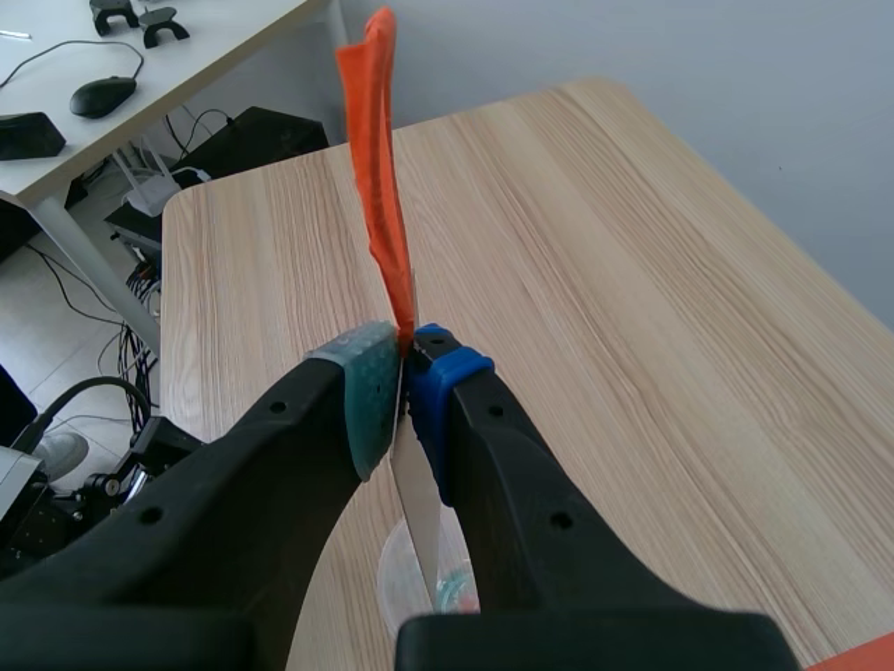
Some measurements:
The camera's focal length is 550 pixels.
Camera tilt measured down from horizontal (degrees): 53
